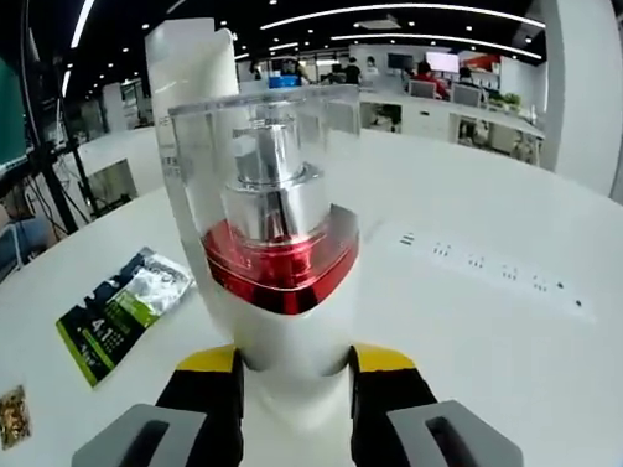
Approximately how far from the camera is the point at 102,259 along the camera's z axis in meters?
0.27

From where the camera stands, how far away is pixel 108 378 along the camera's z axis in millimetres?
137

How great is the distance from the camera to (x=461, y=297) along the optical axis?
0.20 meters

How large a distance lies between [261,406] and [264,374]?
71mm

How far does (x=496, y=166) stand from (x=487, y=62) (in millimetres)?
5456

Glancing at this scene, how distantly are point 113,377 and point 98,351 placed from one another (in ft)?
0.12

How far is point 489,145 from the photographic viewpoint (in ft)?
10.85

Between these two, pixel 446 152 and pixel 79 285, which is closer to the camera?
pixel 79 285

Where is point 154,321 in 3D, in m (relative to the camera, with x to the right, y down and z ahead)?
(-0.137, 0.078, 0.190)

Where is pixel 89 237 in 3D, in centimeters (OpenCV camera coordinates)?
(-37.5, 0.7, 32.7)

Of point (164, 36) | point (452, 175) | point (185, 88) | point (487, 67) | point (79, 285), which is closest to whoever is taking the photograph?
point (185, 88)

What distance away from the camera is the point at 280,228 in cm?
6.1

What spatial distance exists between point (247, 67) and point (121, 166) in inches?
172.69

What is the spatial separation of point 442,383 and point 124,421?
176 mm

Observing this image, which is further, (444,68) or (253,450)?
(444,68)

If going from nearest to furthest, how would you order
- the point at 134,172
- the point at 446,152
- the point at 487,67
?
the point at 446,152, the point at 134,172, the point at 487,67

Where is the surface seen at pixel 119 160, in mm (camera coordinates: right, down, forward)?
(-1327, -514, 1412)

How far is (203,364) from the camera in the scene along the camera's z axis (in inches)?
3.24

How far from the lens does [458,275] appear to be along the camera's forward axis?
22.4cm

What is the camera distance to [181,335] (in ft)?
0.60

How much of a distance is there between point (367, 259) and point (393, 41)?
19.208 ft

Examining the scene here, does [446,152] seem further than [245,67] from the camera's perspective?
No

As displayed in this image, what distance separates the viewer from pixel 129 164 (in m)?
1.47
